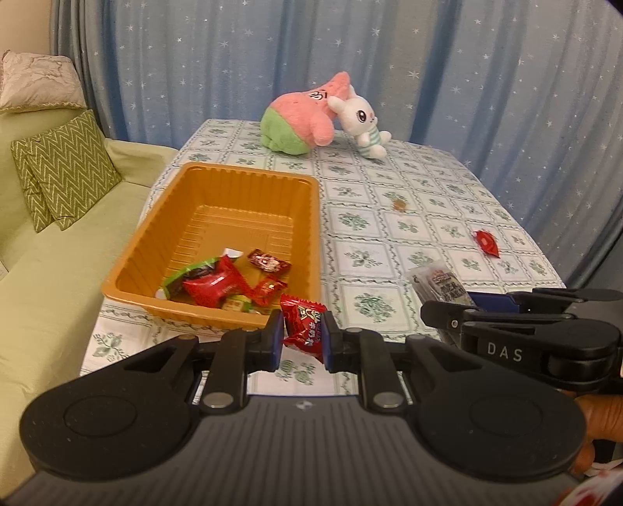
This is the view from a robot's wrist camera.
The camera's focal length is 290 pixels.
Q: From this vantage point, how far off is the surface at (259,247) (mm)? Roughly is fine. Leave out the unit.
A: 407
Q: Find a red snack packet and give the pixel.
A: (303,329)
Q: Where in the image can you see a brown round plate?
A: Not visible.
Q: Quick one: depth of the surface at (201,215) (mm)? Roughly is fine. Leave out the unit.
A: 441
